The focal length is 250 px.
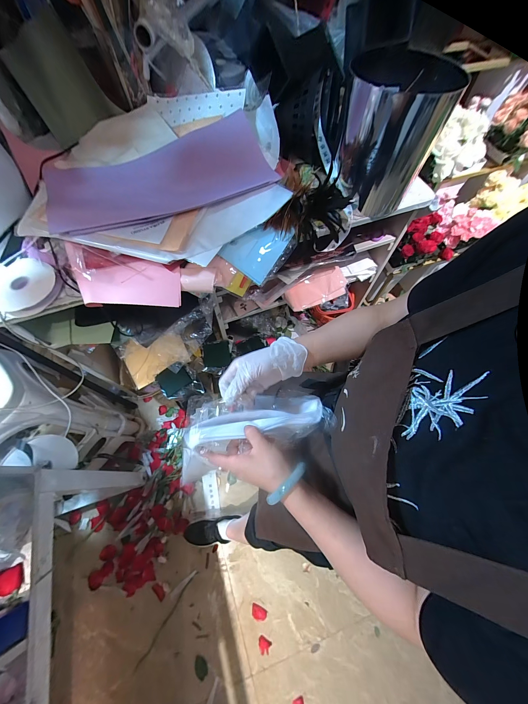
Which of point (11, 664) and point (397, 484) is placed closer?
point (397, 484)

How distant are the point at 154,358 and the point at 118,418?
29.2 centimetres

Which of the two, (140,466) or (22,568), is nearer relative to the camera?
(22,568)

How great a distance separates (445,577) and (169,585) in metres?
1.201

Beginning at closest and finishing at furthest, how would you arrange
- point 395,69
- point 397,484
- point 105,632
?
1. point 397,484
2. point 395,69
3. point 105,632

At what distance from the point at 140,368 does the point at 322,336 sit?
38.04 inches

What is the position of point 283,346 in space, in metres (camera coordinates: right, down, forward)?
(0.031, -0.009, 0.404)

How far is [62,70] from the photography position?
2.497ft

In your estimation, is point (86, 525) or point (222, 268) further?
point (86, 525)

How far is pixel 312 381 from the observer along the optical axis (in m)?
0.567

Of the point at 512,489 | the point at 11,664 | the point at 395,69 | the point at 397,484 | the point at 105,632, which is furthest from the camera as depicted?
the point at 105,632

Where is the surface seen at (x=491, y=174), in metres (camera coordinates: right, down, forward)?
(1.069, -0.836, 1.177)

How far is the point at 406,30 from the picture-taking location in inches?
21.85

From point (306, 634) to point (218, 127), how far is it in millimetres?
1786

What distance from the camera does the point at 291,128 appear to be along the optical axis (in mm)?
710

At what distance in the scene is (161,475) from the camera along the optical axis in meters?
1.104

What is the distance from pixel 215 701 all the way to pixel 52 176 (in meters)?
1.734

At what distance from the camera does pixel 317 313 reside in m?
1.342

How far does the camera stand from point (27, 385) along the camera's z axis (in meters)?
0.758

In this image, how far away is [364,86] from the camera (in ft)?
1.781

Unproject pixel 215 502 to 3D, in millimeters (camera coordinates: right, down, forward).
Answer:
(-213, 657, 1093)

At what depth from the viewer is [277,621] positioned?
946 millimetres

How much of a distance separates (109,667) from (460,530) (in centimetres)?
138.5
